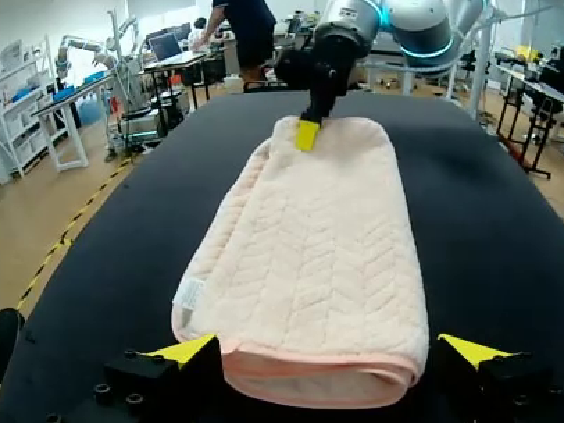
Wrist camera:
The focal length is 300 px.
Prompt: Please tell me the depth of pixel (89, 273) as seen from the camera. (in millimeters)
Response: about 277 mm

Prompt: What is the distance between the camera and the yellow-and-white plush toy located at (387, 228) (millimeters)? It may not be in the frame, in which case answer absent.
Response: absent

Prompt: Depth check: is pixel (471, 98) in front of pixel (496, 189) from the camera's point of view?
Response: no

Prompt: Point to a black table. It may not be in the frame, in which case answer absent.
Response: (493, 203)

